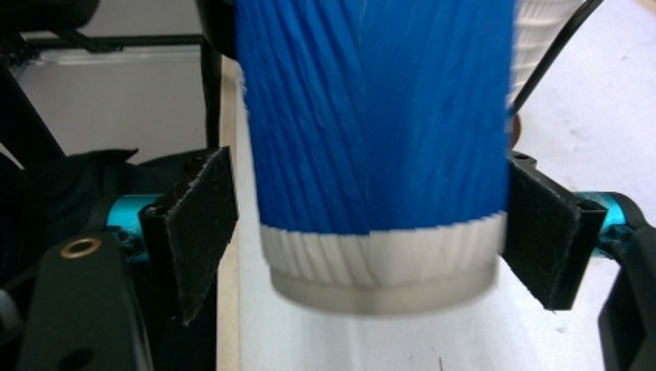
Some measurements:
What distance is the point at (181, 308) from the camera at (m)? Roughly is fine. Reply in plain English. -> From the lens, the point at (181, 308) is about 0.07 meters away.
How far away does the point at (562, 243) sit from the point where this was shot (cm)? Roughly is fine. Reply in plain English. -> From the viewpoint of this photo, the point at (562, 243) is 7 centimeters away.
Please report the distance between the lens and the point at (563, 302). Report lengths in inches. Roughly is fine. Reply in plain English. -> The point at (563, 302) is at a depth of 3 inches.
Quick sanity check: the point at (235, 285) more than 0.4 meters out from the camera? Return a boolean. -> false
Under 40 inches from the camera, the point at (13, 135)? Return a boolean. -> true
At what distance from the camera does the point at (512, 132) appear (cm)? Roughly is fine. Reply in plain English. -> From the viewpoint of this photo, the point at (512, 132) is 28 centimeters away.
